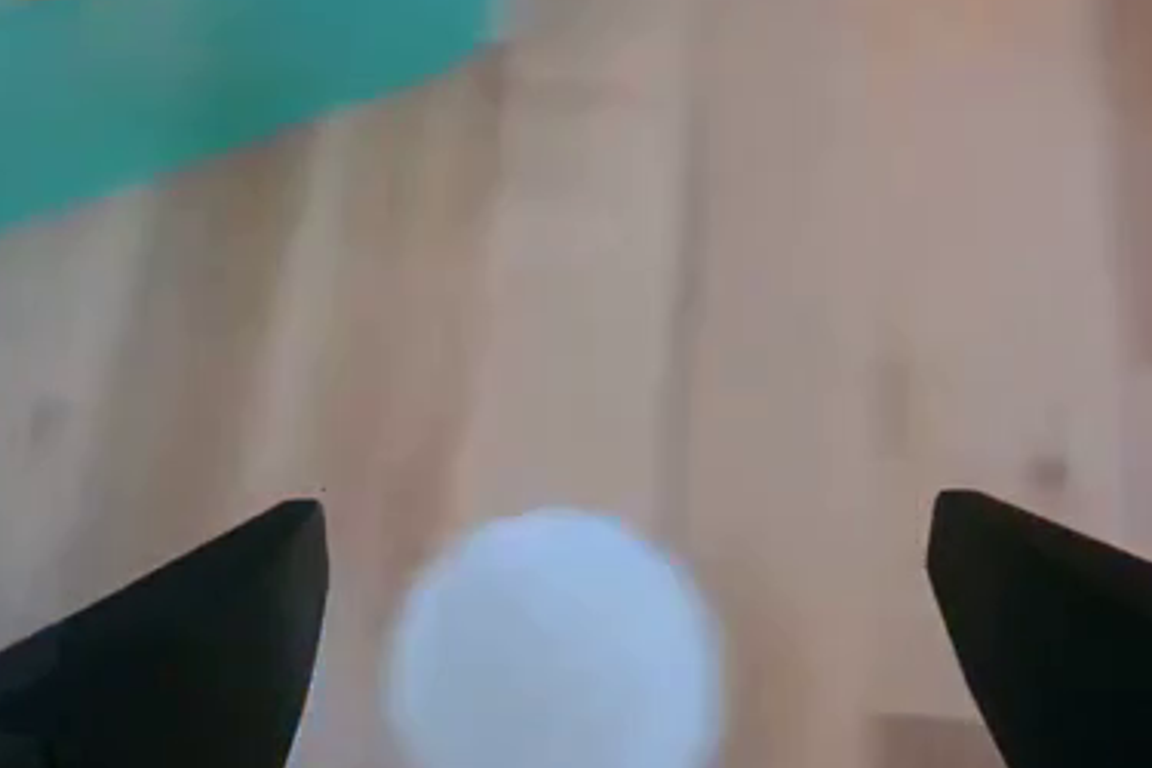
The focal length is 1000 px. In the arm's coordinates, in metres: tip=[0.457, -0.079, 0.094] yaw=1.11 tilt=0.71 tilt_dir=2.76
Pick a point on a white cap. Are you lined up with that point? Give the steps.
White cap: pixel (554, 680)
Where the gripper would land if it went straight down: (621, 582)
Gap right in the image: about -0.009 m
Gap up in the image: about -0.013 m
Image right, in the arm's axes = (cos(yaw), sin(yaw)) = (cos(1.11), sin(1.11)) = (0.445, 0.896)
Image up, in the arm's axes = (-sin(yaw), cos(yaw)) = (-0.896, 0.445)
Move = gap right * image right + gap up * image up = -0.009 * (0.445, 0.896) + (-0.013) * (-0.896, 0.445) = (0.008, -0.014) m
Target = tip + move = (0.457, -0.079) + (0.008, -0.014) = (0.465, -0.093) m
Distance to move = sqrt(0.008^2 + (-0.014)^2) = 0.016 m
Lined up (within 0.02 m)? 0.016 < 0.02, so yes
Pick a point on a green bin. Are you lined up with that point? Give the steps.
Green bin: pixel (1, 112)
Where the gripper would land if it went straight down: (621, 582)
Gap right in the image: about -0.120 m
Gap up in the image: about 0.097 m
Image right, in the arm's axes = (cos(yaw), sin(yaw)) = (cos(1.11), sin(1.11)) = (0.445, 0.896)
Image up, in the arm's axes = (-sin(yaw), cos(yaw)) = (-0.896, 0.445)
Move = gap right * image right + gap up * image up = -0.120 * (0.445, 0.896) + 0.097 * (-0.896, 0.445) = (-0.140, -0.064) m
Target = tip + move = (0.457, -0.079) + (-0.140, -0.064) = (0.317, -0.143) m
Distance to move = sqrt((-0.140)^2 + (-0.064)^2) = 0.154 m
Lined up (within 0.02 m)? 0.154 >= 0.02, so no
